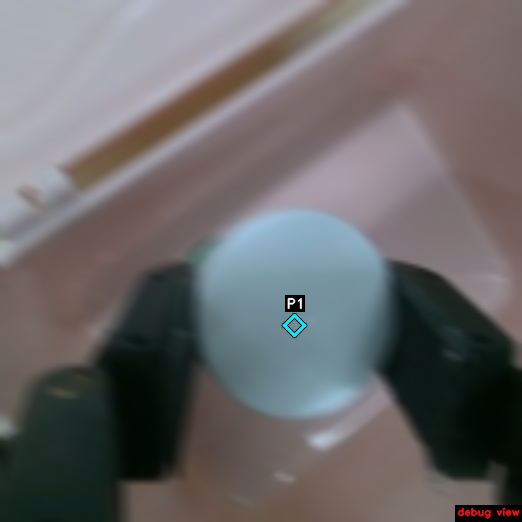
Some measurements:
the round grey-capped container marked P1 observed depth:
0.093 meters
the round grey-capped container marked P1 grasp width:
0.038 meters
